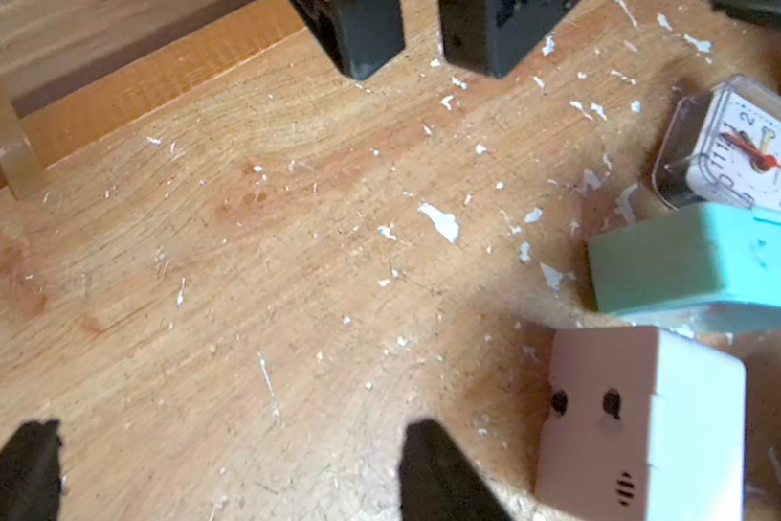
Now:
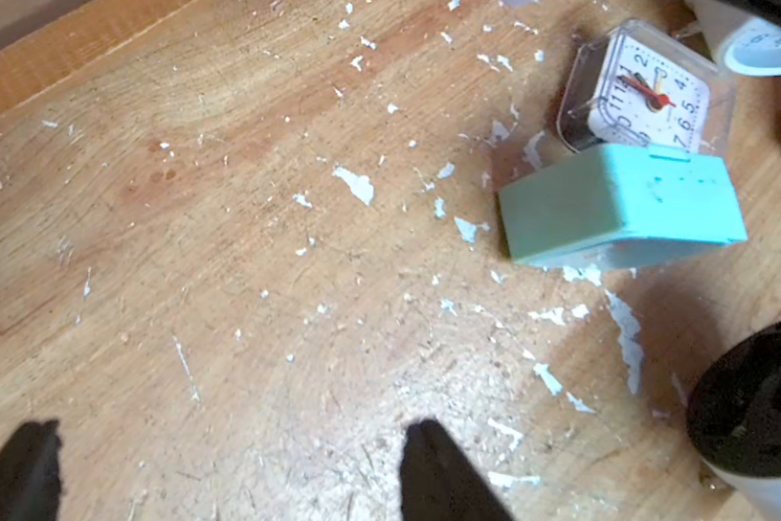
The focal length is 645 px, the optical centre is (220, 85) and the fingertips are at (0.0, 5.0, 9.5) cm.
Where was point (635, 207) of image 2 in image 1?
[735, 270]
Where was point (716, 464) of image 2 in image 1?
out of view
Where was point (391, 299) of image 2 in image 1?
[472, 339]
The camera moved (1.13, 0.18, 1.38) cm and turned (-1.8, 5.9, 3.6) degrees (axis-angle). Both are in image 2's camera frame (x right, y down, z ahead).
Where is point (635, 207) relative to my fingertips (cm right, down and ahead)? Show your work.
Match in image 1: (735, 270)
Lens distortion: small
Corrected for the turn = (735, 270) rotated by (1.8, -5.9, -3.6) degrees = (640, 208)
Parallax in x = 640 - 635 = 5 px, too small to triangulate
Estimated depth: about 22.1 cm
Right of the camera: about 14.2 cm
Down from the camera: about 3.9 cm
From the fingertips = (right, down, depth) - fingertips = (14.2, 3.9, 22.1) - (0.0, 5.0, 9.5) = (14.2, -1.1, 12.6) cm
Is that point where the fingertips would close? no
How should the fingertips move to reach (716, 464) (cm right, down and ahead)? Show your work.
Match in image 1: out of view, so can't triangulate
Estimated depth: about 24.0 cm
Right of the camera: about 18.5 cm
Down from the camera: about 13.2 cm
From the fingertips = (right, down, depth) - fingertips = (18.5, 13.2, 24.0) - (0.0, 5.0, 9.5) = (18.5, 8.2, 14.5) cm
Is that point where the fingertips would close? no
